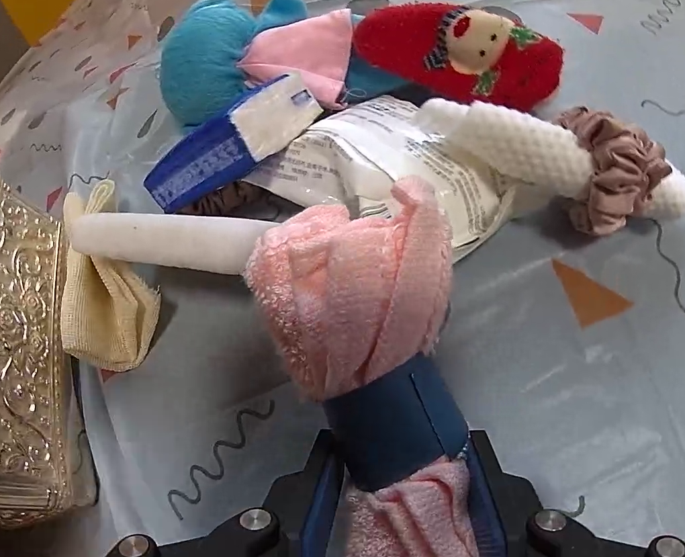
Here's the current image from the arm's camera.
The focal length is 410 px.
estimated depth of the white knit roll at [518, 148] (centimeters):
12.1
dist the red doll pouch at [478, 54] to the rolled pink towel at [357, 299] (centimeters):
13.5
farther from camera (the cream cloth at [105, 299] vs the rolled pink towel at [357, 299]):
cream cloth
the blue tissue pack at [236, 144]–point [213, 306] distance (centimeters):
7.6
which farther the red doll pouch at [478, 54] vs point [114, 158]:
point [114, 158]
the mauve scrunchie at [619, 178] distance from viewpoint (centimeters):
10.8
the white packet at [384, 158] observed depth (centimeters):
14.1
